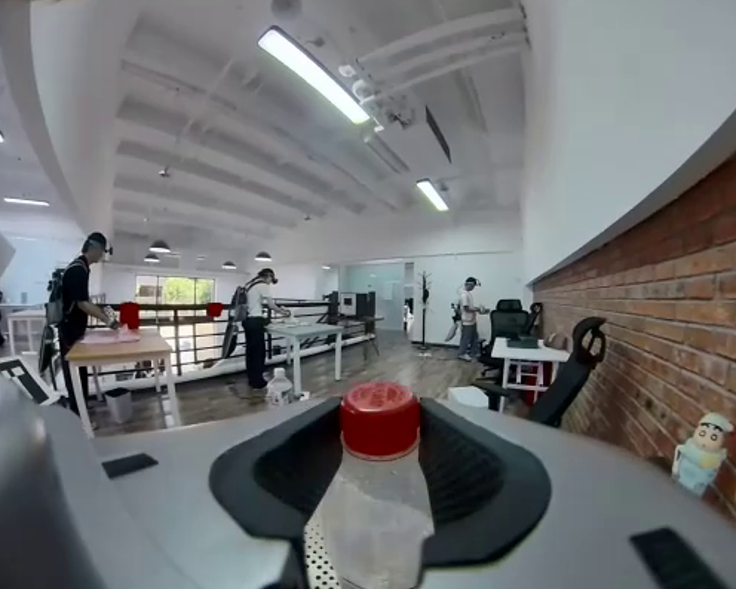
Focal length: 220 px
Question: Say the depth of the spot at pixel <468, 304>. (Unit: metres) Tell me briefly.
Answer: 3.85 metres or so.

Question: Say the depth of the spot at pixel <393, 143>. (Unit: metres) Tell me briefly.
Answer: 2.10 metres or so.

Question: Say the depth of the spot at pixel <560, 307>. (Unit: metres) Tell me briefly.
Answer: 1.68 metres or so.

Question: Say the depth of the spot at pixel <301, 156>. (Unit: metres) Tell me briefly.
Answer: 3.58 metres or so.

